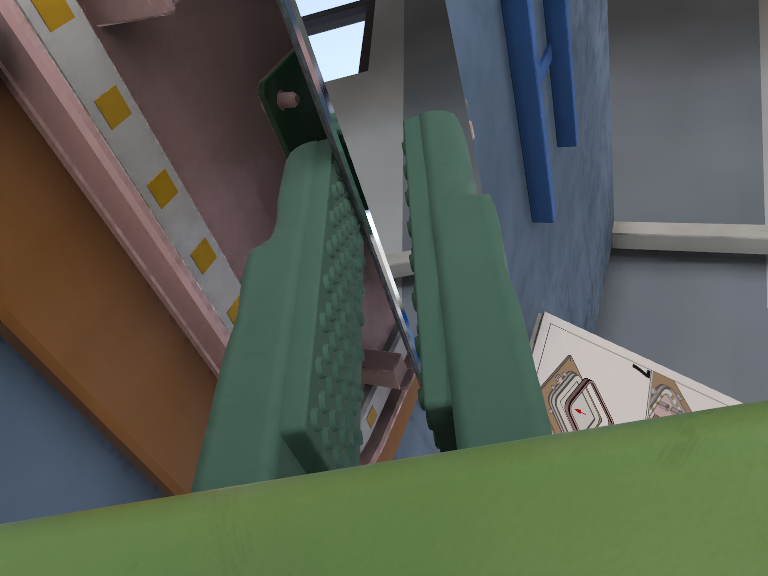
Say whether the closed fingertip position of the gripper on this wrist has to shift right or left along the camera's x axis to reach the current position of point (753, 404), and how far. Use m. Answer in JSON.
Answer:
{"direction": "right", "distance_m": 0.029}

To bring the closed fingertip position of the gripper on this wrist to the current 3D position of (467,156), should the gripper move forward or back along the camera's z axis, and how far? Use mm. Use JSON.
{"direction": "back", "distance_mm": 33}

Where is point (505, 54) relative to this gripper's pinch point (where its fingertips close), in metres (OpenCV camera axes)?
(0.073, -0.105, 0.229)

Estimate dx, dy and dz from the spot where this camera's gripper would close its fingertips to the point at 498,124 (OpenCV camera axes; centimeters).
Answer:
(6.9, -6.2, 22.6)

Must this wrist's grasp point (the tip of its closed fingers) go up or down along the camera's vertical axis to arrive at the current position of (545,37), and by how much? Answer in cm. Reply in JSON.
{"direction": "up", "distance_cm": 15.0}

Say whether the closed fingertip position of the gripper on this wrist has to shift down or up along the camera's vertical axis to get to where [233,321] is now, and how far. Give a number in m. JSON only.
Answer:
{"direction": "down", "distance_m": 0.043}

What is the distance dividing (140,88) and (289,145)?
0.044m

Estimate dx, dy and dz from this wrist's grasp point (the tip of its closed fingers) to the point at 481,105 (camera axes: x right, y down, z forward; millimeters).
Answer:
(54, -65, 196)

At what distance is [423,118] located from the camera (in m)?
0.118

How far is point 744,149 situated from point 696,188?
12.7cm

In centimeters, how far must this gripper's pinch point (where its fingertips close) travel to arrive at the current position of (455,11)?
18.3

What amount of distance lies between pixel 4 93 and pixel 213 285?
5.3cm

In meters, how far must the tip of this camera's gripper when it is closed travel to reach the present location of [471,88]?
0.197

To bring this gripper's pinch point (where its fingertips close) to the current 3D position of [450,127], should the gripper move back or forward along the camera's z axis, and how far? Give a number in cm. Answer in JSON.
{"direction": "back", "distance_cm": 2.9}

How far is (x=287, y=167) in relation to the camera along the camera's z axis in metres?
0.119

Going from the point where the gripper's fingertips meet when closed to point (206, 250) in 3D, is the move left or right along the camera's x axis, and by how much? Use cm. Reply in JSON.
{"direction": "left", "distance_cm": 3.7}

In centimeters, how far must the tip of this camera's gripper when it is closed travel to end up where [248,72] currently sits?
3.6

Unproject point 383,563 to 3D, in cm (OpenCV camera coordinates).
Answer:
(0.0, 2.0, 4.5)

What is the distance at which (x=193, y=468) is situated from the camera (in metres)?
0.145

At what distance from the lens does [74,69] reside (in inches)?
4.00
